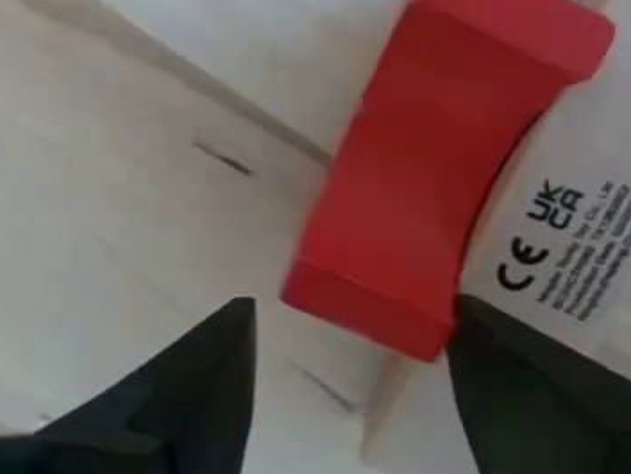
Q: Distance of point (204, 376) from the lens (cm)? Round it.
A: 7
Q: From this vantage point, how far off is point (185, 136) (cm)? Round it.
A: 12
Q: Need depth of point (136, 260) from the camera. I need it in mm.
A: 127
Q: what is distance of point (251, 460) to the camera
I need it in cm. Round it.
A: 14
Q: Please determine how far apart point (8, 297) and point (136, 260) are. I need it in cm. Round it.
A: 3
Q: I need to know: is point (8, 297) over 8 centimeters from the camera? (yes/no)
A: yes
